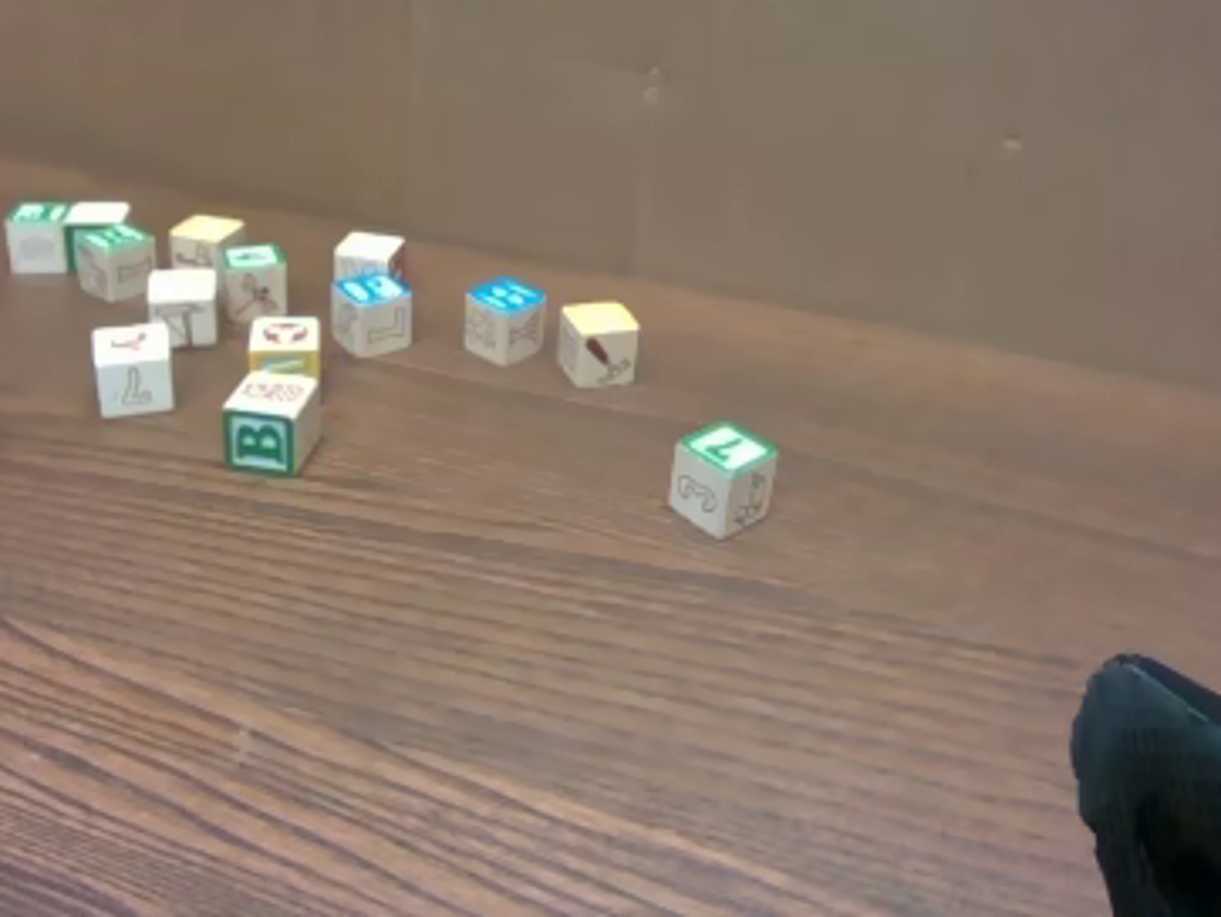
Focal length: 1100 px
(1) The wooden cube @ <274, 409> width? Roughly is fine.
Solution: Around 37 mm
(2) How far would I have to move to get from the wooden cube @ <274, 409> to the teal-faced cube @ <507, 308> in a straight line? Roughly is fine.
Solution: Around 137 mm
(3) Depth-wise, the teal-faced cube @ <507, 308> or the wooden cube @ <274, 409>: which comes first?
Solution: The wooden cube
